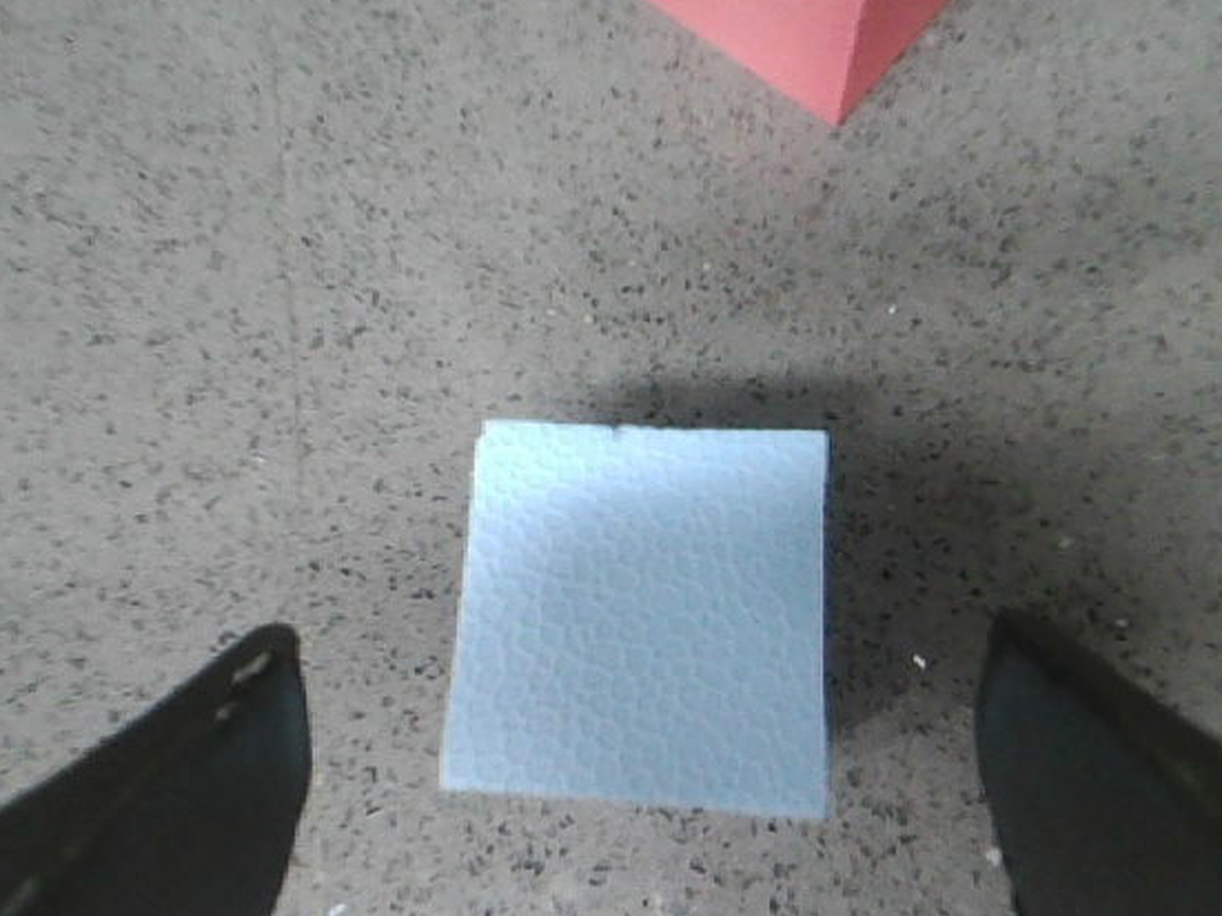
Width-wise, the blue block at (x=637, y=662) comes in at 5.8 cm.
